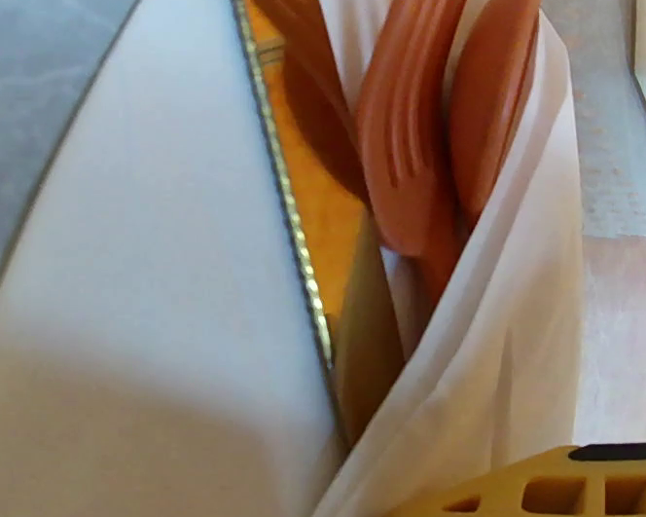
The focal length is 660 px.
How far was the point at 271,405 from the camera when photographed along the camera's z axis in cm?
8.4

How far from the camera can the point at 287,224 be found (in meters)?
0.081

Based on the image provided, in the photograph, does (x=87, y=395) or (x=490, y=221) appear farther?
(x=490, y=221)

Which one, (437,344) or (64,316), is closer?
(64,316)

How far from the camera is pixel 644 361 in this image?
27.9 centimetres

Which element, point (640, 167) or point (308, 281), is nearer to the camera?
point (308, 281)

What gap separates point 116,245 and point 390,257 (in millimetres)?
41

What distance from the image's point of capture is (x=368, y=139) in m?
0.085

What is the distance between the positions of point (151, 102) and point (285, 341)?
0.117 ft

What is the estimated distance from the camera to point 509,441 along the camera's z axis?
0.368 feet

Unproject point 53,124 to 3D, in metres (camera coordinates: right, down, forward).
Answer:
(-0.025, -0.013, 0.057)

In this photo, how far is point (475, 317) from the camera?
0.099m

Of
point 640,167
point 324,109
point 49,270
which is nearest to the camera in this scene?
point 49,270

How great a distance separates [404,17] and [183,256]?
0.047 meters

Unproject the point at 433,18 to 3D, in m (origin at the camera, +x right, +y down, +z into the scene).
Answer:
(0.017, -0.035, 0.090)

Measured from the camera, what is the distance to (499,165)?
9.4cm

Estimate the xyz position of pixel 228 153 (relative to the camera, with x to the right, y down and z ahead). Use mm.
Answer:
(-11, -12, 74)

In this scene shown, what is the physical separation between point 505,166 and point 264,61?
4.2cm

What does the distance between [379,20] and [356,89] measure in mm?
14

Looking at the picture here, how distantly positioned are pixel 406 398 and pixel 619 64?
168mm

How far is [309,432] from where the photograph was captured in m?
0.090

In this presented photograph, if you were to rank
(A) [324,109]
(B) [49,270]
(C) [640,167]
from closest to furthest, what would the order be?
(B) [49,270]
(A) [324,109]
(C) [640,167]

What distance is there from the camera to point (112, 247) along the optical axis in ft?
0.208
